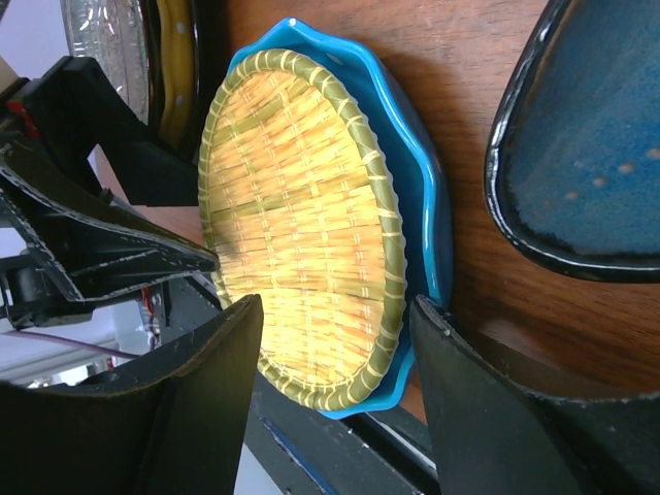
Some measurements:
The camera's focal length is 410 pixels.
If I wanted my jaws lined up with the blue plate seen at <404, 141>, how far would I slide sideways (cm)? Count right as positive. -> 2.4
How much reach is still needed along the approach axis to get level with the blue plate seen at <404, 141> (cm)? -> 3.6
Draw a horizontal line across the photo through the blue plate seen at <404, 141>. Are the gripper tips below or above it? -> below
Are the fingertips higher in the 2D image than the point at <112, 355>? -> yes
